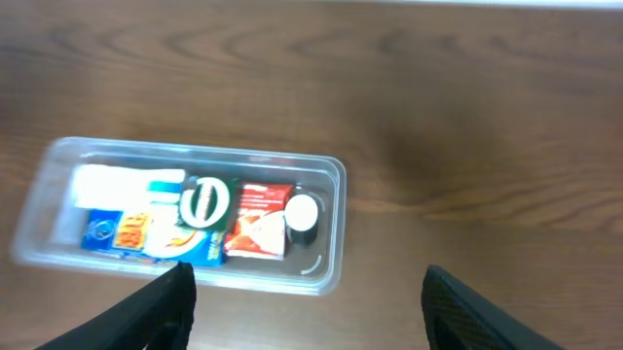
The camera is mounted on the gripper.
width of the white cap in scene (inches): 1.2
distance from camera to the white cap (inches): 11.4
